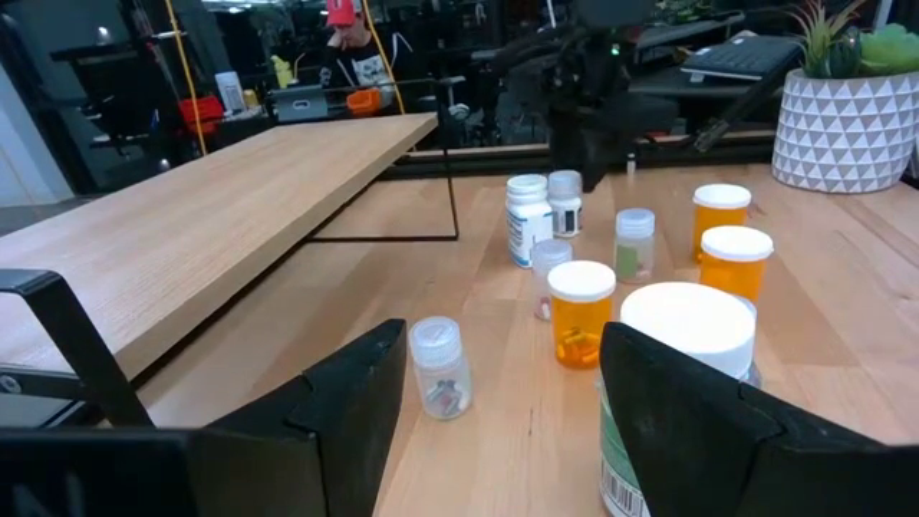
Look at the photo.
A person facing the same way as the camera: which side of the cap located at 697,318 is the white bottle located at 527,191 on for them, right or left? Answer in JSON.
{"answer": "left"}

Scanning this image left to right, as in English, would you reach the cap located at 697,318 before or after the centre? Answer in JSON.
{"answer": "after"}

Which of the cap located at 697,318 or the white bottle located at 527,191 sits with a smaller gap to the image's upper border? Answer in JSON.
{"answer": "the white bottle"}

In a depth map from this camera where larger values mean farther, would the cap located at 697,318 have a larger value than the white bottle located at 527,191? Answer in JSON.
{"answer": "no"}

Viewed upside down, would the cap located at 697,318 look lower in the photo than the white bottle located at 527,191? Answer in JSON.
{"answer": "no"}

